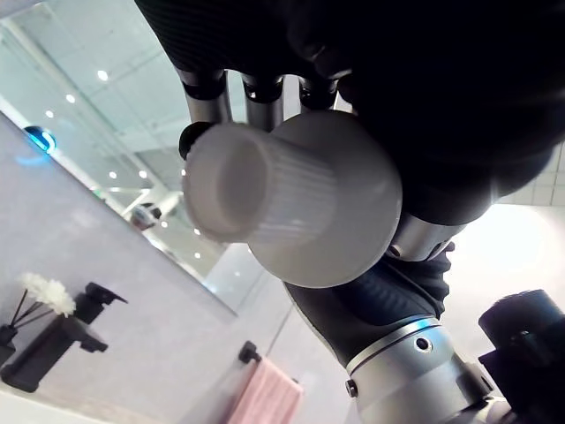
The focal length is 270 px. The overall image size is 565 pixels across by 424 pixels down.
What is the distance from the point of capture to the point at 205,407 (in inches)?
28.11

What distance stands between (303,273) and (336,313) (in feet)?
0.176

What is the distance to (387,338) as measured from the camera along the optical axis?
0.375 ft

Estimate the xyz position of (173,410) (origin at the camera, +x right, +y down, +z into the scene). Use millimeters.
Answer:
(-286, 457, 638)

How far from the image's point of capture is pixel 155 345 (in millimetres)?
615

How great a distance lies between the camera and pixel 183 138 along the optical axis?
3.59 inches

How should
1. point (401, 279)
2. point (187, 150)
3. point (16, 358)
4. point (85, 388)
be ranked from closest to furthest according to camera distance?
point (187, 150)
point (401, 279)
point (16, 358)
point (85, 388)

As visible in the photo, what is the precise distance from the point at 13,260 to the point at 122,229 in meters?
0.170

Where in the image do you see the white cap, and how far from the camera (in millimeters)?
[265,191], 52 millimeters

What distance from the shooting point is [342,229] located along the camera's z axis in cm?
6.7

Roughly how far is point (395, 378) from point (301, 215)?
0.281ft

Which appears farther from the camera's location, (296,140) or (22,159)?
(22,159)

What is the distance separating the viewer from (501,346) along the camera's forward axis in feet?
0.316

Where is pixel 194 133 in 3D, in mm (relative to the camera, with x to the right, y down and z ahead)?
(-34, -30, 92)

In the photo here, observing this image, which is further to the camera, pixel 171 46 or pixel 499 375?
pixel 499 375

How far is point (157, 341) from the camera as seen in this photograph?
0.619 meters

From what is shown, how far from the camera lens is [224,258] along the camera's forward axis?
77.6cm

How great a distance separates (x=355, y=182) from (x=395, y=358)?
83 mm
